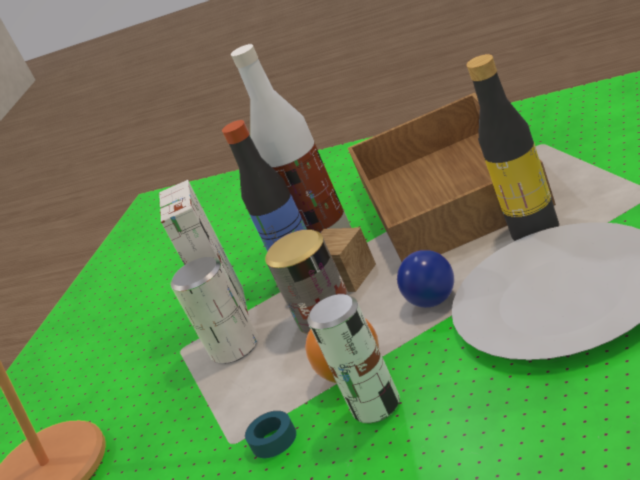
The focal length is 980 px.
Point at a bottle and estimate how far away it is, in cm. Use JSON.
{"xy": [510, 155], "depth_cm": 111.9}
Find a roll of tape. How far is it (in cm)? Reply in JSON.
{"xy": [274, 440], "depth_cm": 101.7}
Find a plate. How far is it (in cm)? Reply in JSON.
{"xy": [553, 292], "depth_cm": 107.2}
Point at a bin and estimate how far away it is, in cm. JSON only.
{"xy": [430, 178], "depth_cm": 141.3}
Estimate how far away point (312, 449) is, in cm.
101.2
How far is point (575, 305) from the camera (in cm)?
103.8
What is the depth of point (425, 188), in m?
1.393
